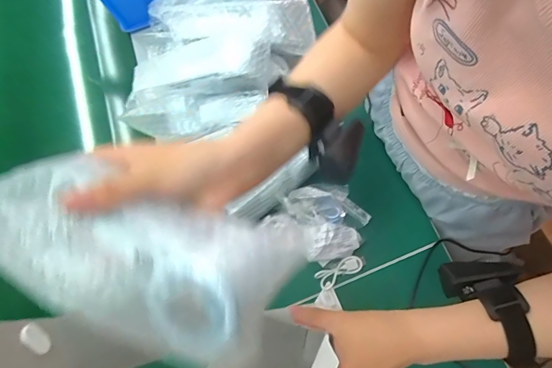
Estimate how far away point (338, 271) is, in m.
0.469
